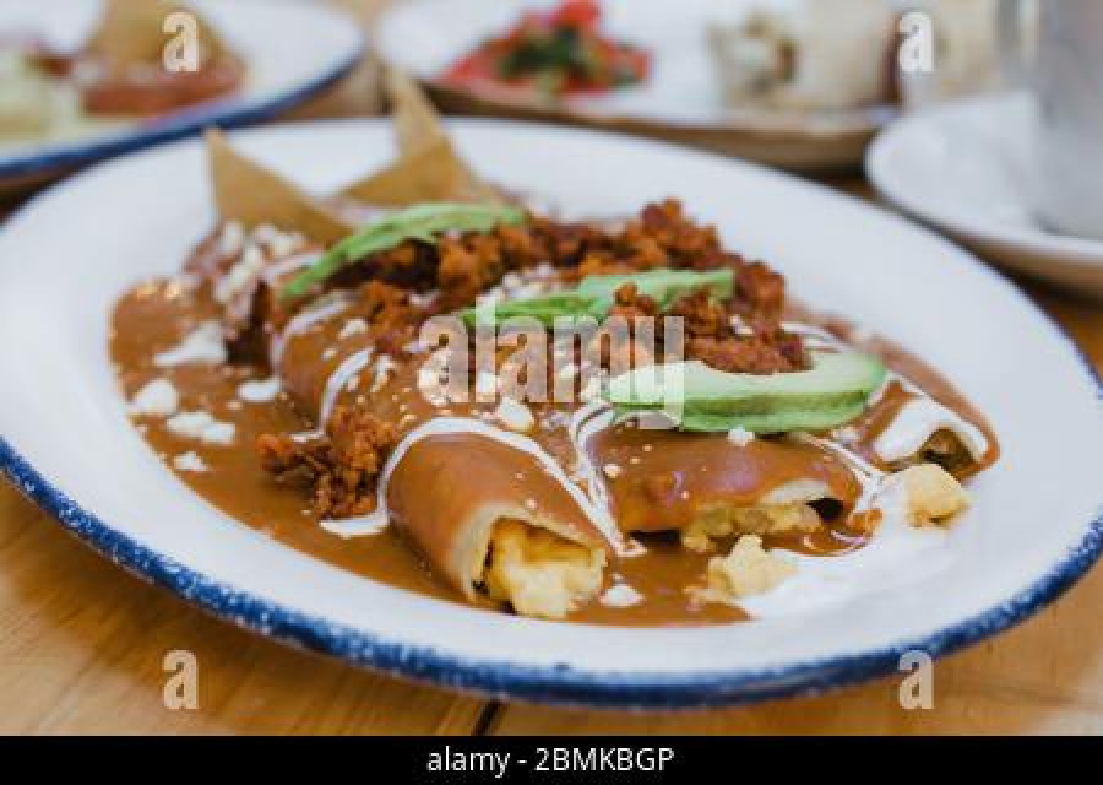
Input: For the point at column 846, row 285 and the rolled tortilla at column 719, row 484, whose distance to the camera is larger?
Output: My answer is the point at column 846, row 285.
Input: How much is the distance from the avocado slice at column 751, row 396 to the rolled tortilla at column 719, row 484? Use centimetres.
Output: roughly 2.8 centimetres
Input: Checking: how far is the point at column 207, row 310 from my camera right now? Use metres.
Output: I'd estimate 0.625 metres.
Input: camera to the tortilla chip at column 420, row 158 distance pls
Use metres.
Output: Its depth is about 0.646 metres.
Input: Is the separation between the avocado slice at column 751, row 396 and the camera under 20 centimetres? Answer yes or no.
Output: No
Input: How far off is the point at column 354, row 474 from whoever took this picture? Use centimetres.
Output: It's about 49.2 centimetres away.
